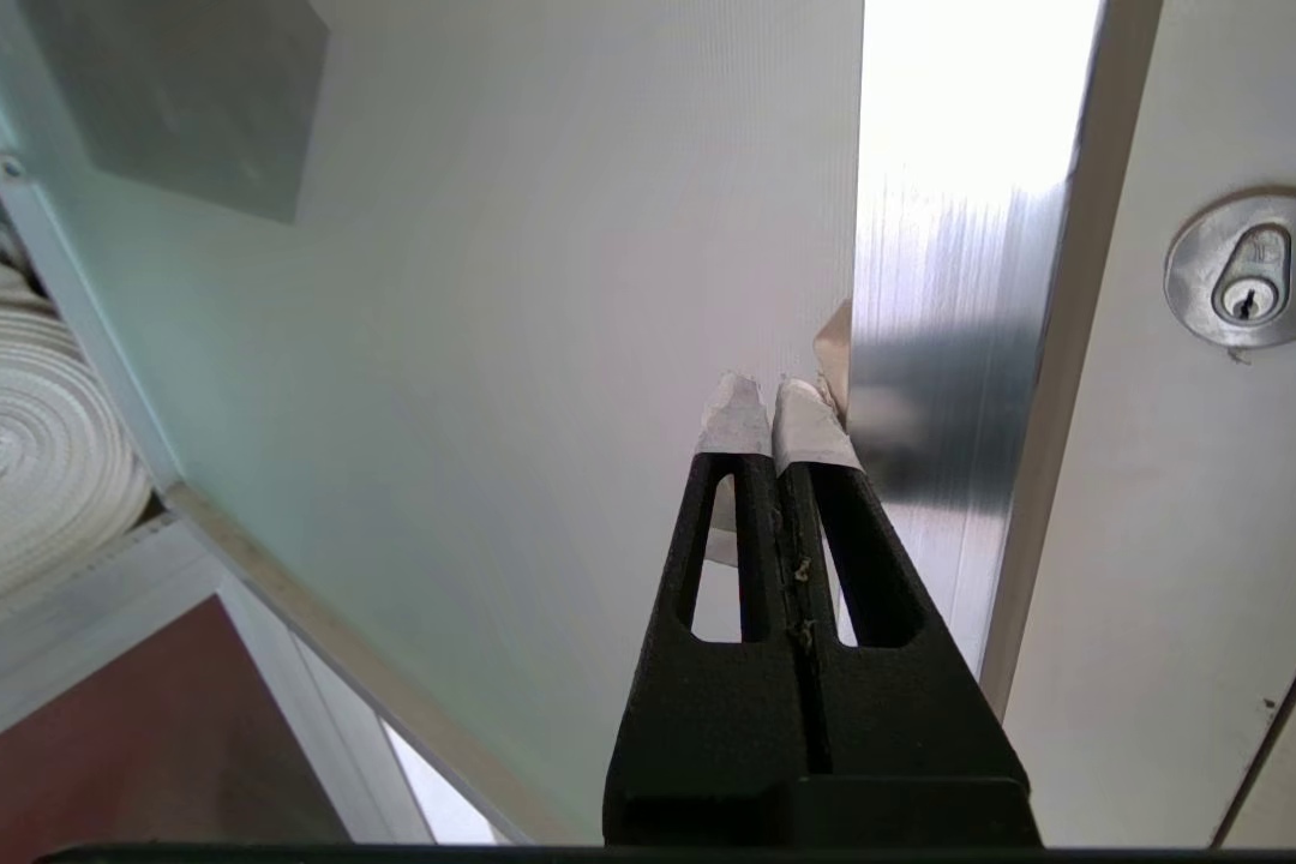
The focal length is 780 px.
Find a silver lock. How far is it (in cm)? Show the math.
Pixel: (1266, 250)
Edges: (1261, 190), (1261, 346)
Span in pixels = 346 - 190 = 156 px
True span ≈ 4.8 cm
Distance from the camera = focal length · true span / span in pixels = 780 · 4.8 / 156 = 24.0 cm
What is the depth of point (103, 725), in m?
0.588
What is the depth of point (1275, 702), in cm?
29.7
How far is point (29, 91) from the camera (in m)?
0.411
